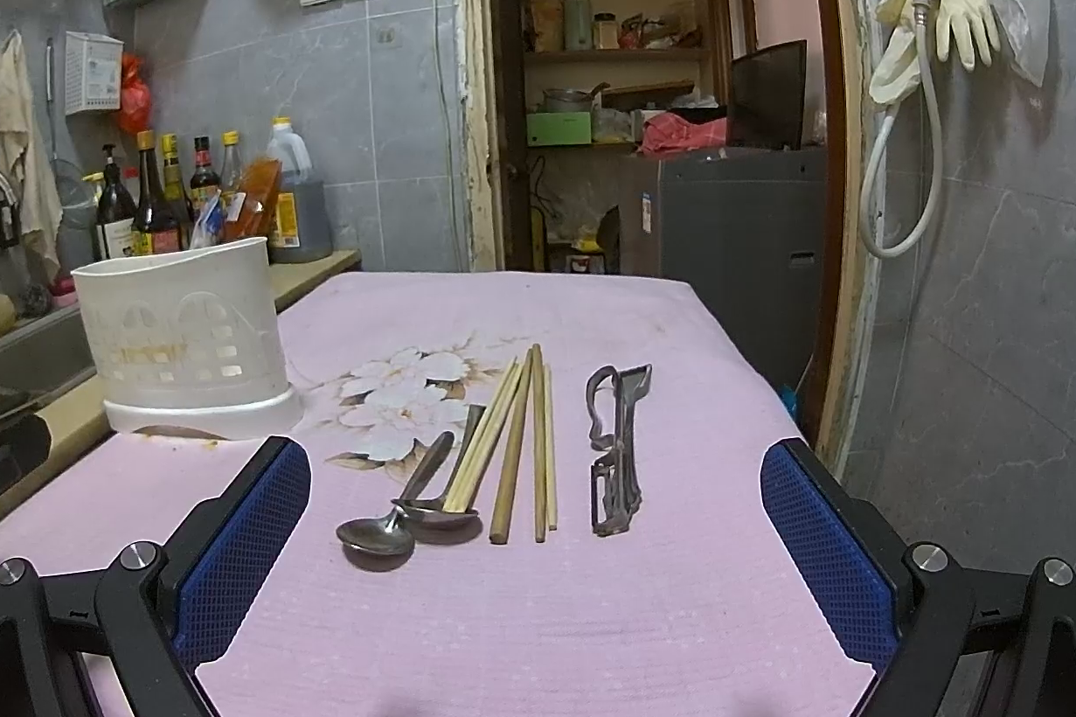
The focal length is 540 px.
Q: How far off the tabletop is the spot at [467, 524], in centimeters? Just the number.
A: 0
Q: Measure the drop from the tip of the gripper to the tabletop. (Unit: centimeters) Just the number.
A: 11
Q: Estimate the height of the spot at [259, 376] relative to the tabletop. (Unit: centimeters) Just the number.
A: 4
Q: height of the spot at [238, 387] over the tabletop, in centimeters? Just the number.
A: 3
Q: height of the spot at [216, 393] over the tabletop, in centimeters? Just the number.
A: 3
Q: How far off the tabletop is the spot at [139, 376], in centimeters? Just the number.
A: 4
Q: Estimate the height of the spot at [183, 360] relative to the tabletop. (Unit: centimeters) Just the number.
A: 6
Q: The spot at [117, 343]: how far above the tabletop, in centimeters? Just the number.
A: 7
